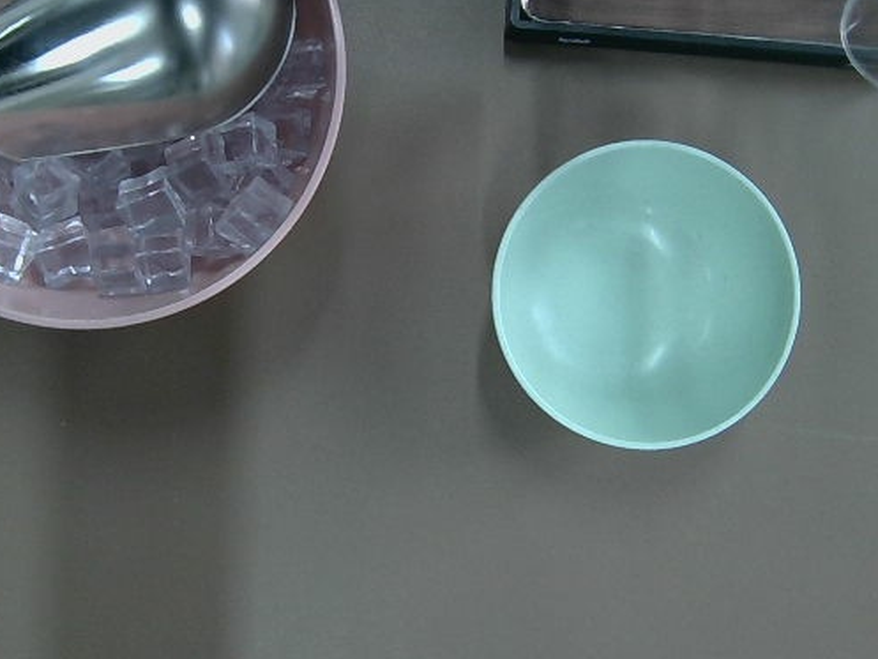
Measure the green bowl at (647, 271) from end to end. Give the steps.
True size ≈ 13.4 cm
Endpoints: (493, 295), (799, 295)
Size in pixels = 799 - 493 = 306 px
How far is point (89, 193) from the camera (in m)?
0.350
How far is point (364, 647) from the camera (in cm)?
40.6
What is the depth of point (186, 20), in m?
0.294
